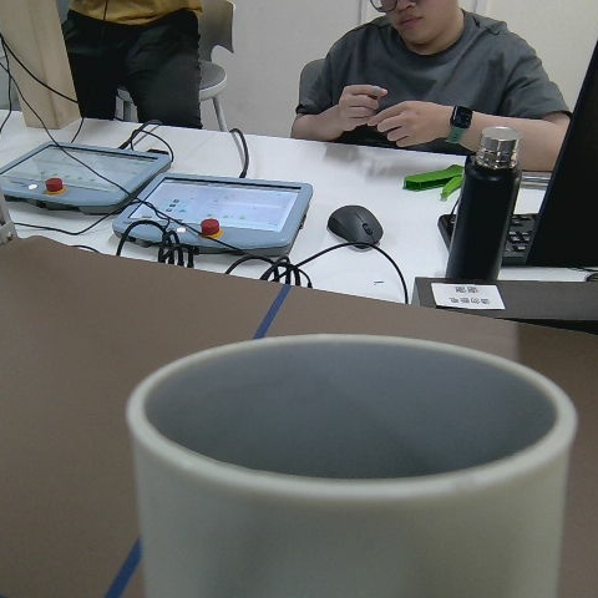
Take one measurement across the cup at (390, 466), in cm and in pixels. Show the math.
True size ≈ 7.9 cm
Edge pixels: (135, 466), (566, 466)
Size in pixels = 566 - 135 = 431 px
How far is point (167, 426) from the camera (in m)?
0.129
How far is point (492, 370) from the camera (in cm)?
13.3
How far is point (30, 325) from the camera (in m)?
0.608
